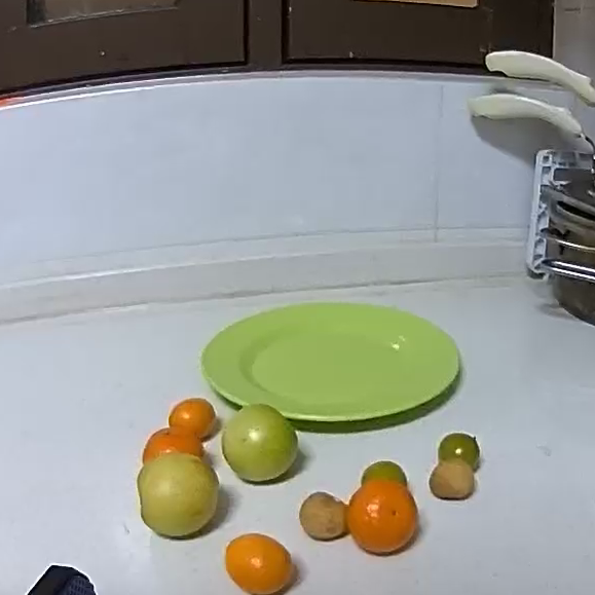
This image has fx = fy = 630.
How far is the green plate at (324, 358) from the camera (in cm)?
54.0
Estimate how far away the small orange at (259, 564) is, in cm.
33.2
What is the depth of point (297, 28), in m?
0.668
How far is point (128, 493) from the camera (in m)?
0.401
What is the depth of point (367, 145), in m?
0.693
